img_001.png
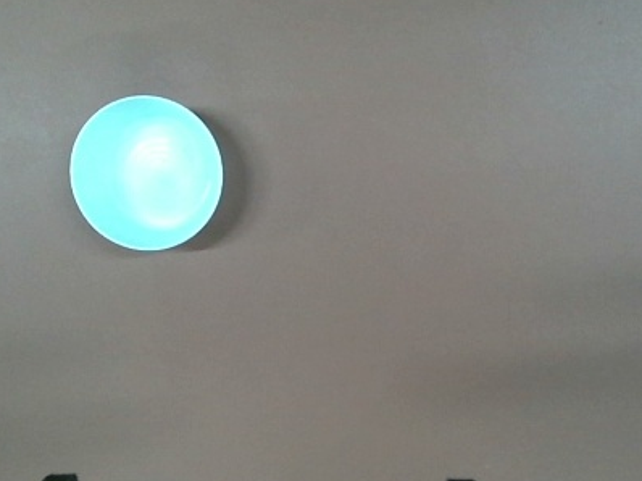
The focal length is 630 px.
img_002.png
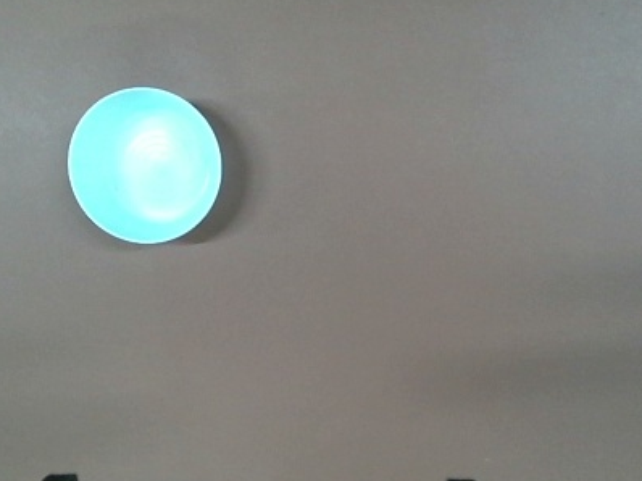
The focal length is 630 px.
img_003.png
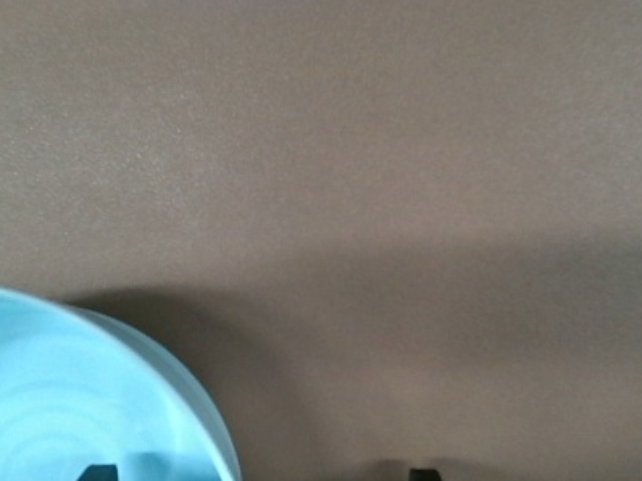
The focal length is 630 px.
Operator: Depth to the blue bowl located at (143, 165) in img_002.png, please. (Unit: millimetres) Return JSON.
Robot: {"value_mm": 517}
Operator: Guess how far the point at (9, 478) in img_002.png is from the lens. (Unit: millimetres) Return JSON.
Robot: {"value_mm": 559}
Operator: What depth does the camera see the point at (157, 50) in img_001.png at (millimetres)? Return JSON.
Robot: {"value_mm": 518}
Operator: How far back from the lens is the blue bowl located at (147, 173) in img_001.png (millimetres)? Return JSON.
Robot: {"value_mm": 519}
